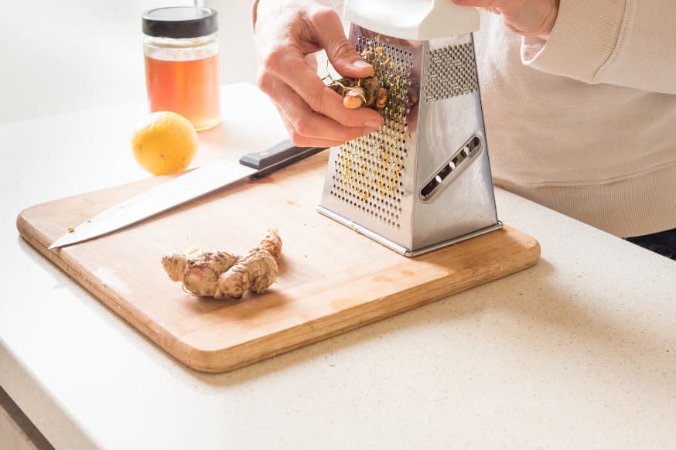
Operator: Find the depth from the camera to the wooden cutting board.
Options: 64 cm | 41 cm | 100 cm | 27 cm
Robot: 100 cm
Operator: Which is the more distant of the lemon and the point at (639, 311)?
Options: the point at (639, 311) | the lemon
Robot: the lemon
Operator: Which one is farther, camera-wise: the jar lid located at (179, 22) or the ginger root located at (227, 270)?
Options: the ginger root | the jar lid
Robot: the jar lid
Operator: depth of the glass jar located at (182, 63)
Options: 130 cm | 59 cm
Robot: 130 cm
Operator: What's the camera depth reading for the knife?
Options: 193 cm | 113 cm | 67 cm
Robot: 113 cm
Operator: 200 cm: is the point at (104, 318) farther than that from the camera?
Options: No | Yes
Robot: No
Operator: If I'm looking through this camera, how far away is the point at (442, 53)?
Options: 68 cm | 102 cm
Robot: 102 cm
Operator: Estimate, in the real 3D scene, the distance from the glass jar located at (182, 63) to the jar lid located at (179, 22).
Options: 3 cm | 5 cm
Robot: 5 cm
